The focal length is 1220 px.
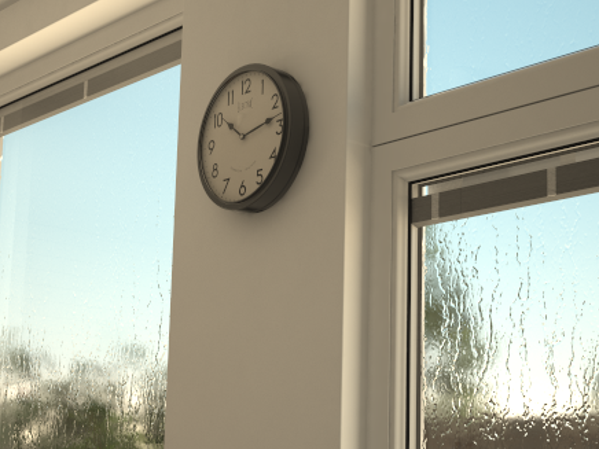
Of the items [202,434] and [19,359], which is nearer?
[202,434]

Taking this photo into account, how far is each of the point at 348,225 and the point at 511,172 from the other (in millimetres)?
412

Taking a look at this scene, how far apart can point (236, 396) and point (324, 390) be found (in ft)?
1.05

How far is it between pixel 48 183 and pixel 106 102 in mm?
403

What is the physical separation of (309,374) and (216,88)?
2.88ft

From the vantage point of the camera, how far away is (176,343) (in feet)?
10.5

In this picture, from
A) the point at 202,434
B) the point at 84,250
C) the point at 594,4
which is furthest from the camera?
the point at 84,250

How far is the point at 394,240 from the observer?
2784 millimetres

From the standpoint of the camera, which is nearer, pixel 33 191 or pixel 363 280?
pixel 363 280

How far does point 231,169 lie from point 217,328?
0.41m

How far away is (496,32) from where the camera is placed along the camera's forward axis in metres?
2.70

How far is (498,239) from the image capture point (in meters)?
2.60

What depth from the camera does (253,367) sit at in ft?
9.69

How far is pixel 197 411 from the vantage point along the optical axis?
3.10 metres

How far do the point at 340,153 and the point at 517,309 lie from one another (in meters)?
0.59

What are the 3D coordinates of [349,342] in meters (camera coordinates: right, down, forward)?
(0.11, 0.27, 2.75)

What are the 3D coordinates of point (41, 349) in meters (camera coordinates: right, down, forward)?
(-0.86, 0.42, 4.08)

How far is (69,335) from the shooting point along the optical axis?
3.96m

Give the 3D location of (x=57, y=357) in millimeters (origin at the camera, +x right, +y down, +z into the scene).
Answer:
(-797, 439, 4000)

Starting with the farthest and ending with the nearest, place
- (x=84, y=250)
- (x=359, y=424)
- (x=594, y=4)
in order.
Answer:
(x=84, y=250), (x=359, y=424), (x=594, y=4)

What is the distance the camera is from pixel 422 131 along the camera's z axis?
277 cm

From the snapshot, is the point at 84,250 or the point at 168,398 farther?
the point at 84,250

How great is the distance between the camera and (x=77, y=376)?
153 inches
